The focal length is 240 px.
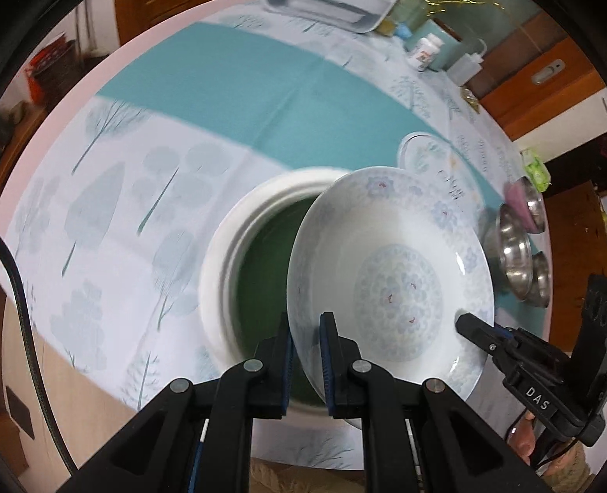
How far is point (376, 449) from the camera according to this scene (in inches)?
1.52

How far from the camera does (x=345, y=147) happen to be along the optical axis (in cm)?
24.6

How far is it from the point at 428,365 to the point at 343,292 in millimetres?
93

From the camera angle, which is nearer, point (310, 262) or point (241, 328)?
point (310, 262)

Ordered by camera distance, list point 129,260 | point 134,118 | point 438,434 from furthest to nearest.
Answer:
point 134,118 → point 129,260 → point 438,434

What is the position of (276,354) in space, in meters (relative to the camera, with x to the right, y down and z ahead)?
(-0.010, 0.041, 0.084)

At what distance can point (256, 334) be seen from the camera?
0.171 m

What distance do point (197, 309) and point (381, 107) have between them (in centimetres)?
33.7

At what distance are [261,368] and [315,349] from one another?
4.8cm

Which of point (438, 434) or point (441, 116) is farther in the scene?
point (441, 116)

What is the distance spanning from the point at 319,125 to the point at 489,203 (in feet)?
1.098

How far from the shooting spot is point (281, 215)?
7.66 inches

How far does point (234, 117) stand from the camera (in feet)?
0.703

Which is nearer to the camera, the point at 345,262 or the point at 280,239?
the point at 345,262

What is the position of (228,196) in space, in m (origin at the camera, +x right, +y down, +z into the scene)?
(-0.063, -0.042, 0.194)

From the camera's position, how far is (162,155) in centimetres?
18.3

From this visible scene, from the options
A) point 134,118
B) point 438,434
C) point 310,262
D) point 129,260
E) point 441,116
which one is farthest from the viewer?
point 441,116

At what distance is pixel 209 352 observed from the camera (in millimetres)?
160

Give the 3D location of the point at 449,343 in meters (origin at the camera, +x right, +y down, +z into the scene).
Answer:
(0.118, 0.076, 0.155)

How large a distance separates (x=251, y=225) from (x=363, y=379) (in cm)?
14.0

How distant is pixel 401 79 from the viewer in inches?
13.38

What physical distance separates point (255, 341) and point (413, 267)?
13.2 cm

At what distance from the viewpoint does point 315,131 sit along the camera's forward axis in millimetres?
239
